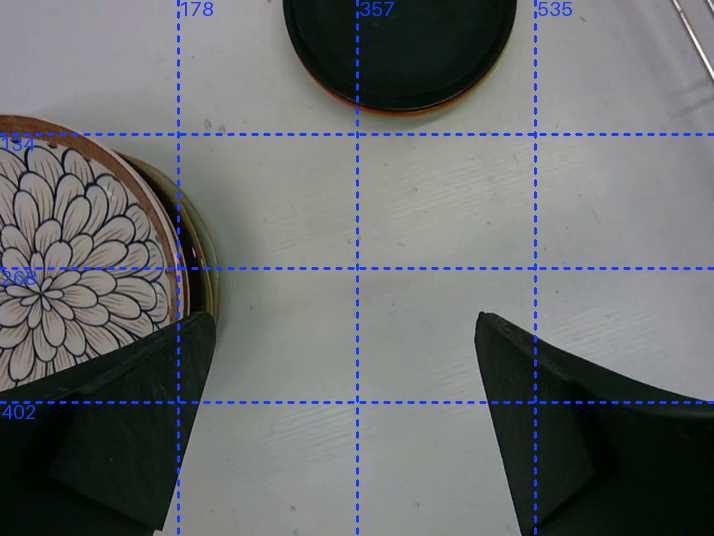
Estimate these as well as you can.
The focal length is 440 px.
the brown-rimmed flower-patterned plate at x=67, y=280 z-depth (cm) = 27.6
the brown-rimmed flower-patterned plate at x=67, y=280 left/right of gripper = left
